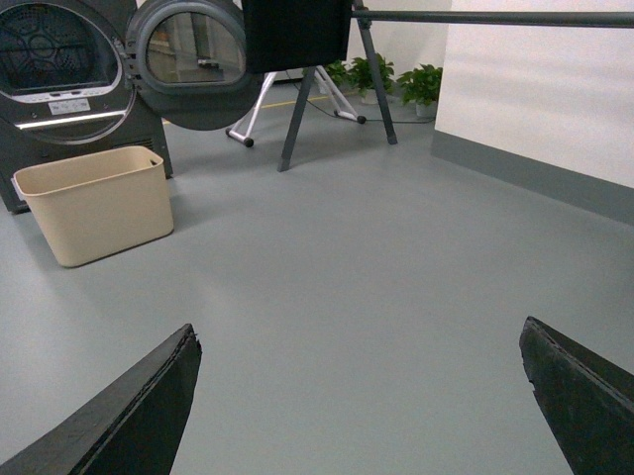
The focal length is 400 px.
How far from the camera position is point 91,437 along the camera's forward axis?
6.4cm

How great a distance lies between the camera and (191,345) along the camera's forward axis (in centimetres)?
9.5

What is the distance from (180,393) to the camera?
0.089 metres

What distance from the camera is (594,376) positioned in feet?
0.249

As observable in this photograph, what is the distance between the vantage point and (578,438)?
80 mm

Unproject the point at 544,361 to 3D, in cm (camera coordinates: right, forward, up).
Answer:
(5.2, 8.9, -2.7)

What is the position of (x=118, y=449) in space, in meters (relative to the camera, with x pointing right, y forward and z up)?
(-0.034, 0.067, -0.036)

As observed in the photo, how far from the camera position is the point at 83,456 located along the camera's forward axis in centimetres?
6.1

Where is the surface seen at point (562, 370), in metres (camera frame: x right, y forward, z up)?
(0.052, 0.083, -0.027)

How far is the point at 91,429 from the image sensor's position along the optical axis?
0.065 metres

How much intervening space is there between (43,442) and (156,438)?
0.021 metres

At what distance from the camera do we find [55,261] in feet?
3.675

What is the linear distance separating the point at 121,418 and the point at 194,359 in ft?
0.098

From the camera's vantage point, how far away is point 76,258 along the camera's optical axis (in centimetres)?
108.1
